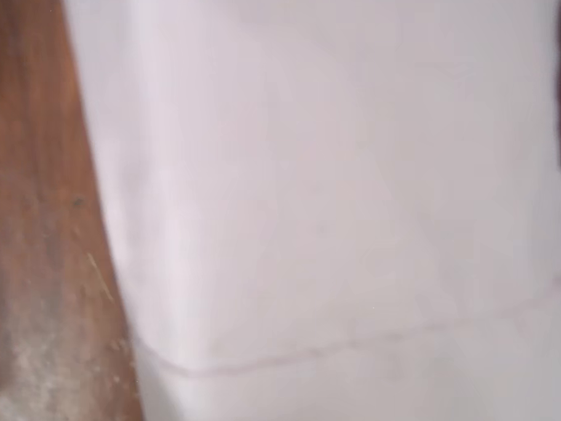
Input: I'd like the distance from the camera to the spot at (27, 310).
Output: 7.8 centimetres
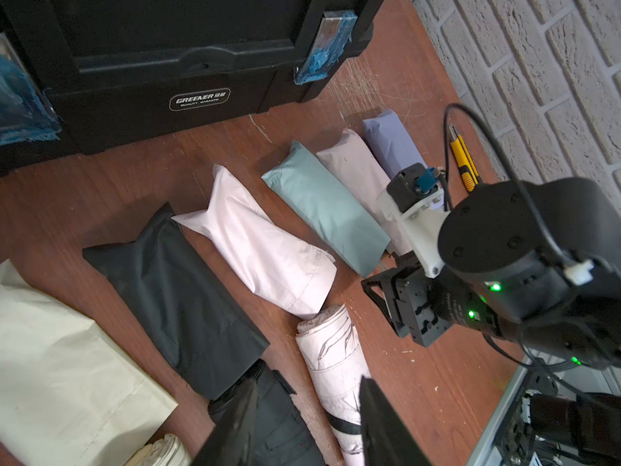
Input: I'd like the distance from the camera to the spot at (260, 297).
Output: 28.7 centimetres
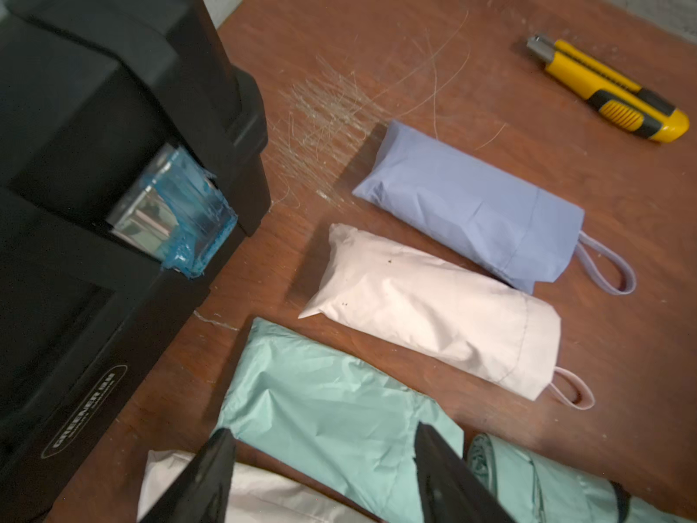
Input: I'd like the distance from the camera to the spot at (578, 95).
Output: 33.2 centimetres
